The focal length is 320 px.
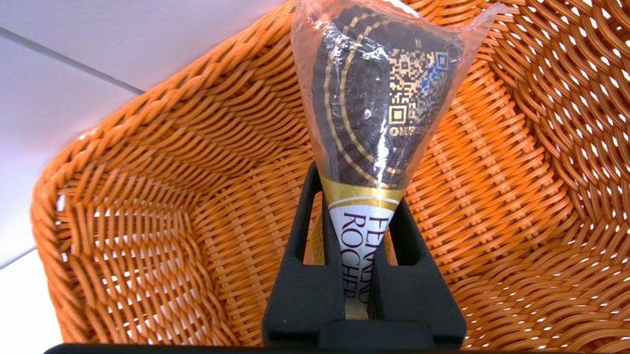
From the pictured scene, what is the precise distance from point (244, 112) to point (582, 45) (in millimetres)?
163

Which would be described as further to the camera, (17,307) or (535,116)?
(17,307)

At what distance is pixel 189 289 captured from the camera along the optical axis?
20.8cm

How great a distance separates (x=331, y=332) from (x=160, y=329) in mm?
163

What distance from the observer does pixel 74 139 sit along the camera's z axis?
0.166 meters

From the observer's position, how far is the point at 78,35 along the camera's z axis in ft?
0.383

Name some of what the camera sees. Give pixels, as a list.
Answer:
- food [378, 98]

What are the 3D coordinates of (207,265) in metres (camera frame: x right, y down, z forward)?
(-0.077, 0.061, 0.224)

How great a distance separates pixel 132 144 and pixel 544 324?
21.2 cm

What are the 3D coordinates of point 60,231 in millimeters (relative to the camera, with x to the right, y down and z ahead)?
(-133, 27, 164)

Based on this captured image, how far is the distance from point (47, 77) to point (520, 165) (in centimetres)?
23.5

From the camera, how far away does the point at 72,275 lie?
0.530 feet

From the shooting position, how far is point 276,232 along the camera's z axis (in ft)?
0.707

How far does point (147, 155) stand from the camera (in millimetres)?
177

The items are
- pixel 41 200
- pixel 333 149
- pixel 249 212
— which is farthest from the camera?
pixel 249 212

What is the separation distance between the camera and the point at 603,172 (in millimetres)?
154

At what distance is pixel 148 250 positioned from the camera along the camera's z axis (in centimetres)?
19.8

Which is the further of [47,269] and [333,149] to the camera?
[47,269]
